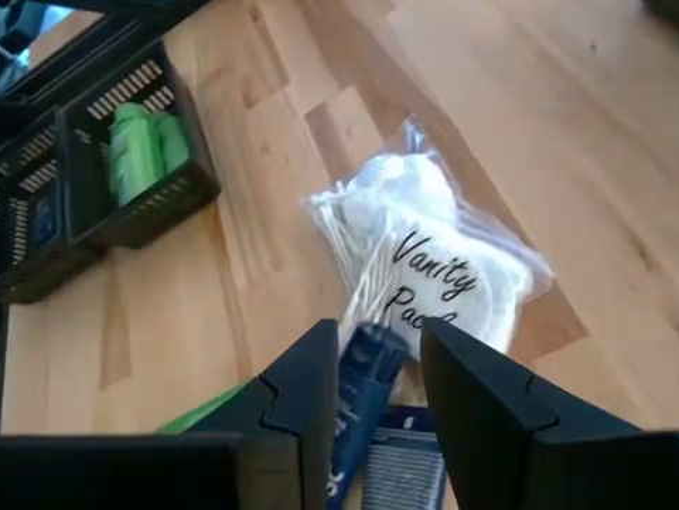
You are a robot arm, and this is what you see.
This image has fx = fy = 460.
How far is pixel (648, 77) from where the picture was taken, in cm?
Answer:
24.8
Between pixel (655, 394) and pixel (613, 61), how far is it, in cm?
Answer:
18.4
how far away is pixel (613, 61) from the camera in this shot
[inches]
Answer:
10.2
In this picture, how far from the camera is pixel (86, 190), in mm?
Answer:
355
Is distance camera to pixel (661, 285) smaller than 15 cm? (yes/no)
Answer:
no
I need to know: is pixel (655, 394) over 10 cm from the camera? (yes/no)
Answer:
yes
